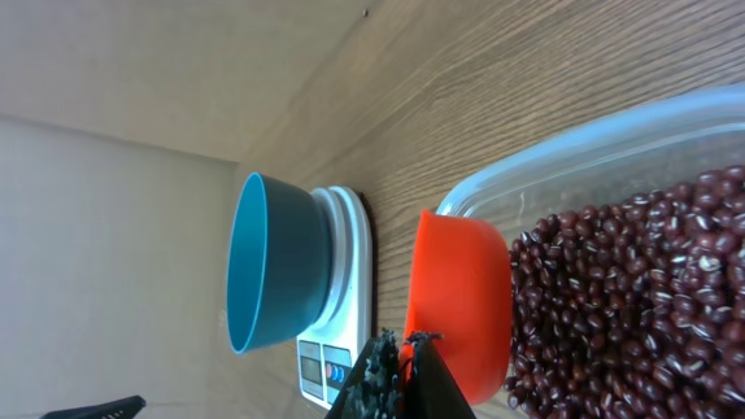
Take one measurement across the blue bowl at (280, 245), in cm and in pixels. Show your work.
Actual size ≈ 13.8 cm
Opposite edges: (272, 344), (286, 184)
Size in the image = √((286 - 272)² + (344 - 184)²) = 161 px
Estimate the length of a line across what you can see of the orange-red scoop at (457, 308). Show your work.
Actual size ≈ 3.1 cm
Opposite edges: (409, 303), (511, 315)
Size in the image = √((511 - 409)² + (315 - 303)²) = 103 px
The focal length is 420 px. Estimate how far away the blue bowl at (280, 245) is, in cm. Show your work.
Distance = focal length · actual size / size in the image = 420 · 13.8 / 161 = 36.0 cm
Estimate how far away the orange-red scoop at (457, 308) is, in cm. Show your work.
Distance = focal length · actual size / size in the image = 420 · 3.1 / 103 = 12.6 cm
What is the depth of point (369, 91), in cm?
45.5
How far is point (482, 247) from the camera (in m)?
0.130
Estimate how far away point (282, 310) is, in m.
0.340
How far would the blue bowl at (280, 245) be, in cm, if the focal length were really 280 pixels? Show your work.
Distance = focal length · actual size / size in the image = 280 · 13.8 / 161 = 24.0 cm
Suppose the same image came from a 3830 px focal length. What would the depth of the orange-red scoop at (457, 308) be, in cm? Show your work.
Distance = focal length · actual size / size in the image = 3830 · 3.1 / 103 = 115.3 cm
